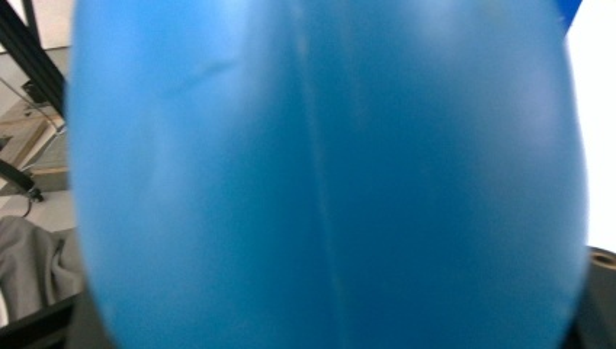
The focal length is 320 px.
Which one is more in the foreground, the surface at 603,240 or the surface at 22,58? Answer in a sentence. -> Pretty sure it's the surface at 603,240.
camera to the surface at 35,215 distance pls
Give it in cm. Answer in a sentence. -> The depth is 121.5 centimetres.
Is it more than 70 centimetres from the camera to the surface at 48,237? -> no
